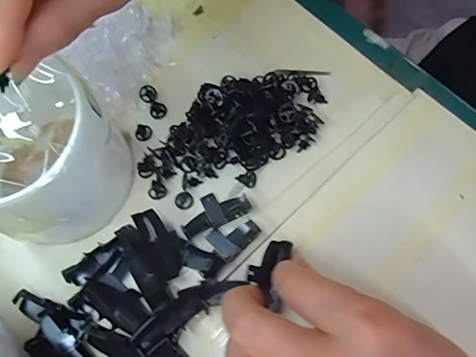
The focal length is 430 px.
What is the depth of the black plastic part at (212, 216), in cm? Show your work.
Opposite edges: (181, 228), (246, 197)
Physical span ≈ 4.3 cm
Span in the image = sqrt((246 - 181)^2 + (228 - 197)^2) = 72 px
Distance = focal length * physical span / span in the image = 430 * 4.3 / 72 = 25.7 cm
